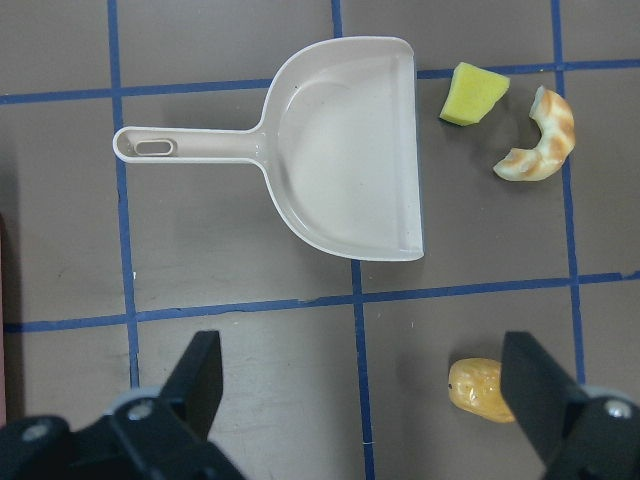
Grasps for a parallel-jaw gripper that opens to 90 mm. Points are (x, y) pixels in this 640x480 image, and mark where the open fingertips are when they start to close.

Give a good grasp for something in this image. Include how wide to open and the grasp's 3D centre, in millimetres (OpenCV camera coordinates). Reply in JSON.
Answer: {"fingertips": [[525, 135], [573, 161]], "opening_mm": 62, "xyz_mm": [256, -102, 525]}

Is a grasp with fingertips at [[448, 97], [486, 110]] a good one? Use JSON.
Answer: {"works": false, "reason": "too_narrow"}

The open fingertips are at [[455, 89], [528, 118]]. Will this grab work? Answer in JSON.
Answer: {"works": false, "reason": "finger_hits_object"}

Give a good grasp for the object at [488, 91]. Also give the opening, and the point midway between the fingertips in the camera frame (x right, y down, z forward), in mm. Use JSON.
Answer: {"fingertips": [[439, 74], [490, 122]], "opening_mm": 79, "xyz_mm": [158, -158, 521]}

